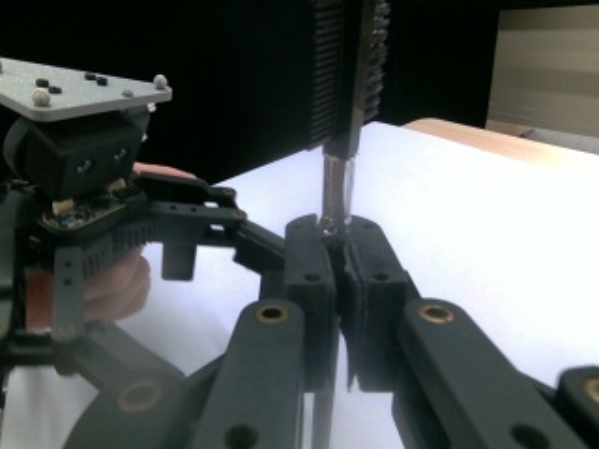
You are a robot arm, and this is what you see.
Which is farther from the spot the photo was taken from, the surface at 394,173 or the surface at 259,25?
(A) the surface at 394,173 (B) the surface at 259,25
B
Please determine how far apart the surface at 259,25 and the surface at 562,103 are.
(A) 0.598 m (B) 1.082 m
B
Which sits in front relative to the camera, the surface at 564,28 or the surface at 526,420?
(A) the surface at 564,28 (B) the surface at 526,420
B
How far does the surface at 188,337 lie from the point of view of this shot?
(A) 0.297 m (B) 0.153 m
A
Work out how far the surface at 562,103 is from the camera's viewpoint.
(A) 1.412 m (B) 0.907 m
A
Now find how far the surface at 188,337 is from the surface at 564,28.
(A) 1.547 m (B) 3.256 m
A
For the log: distance between the surface at 279,135 and the surface at 526,420?
(A) 1.181 m (B) 2.496 m (C) 0.559 m (D) 0.265 m
A
Guess how far the surface at 279,135 is from the lens.
(A) 0.574 m (B) 2.474 m (C) 1.191 m (D) 0.276 m
C
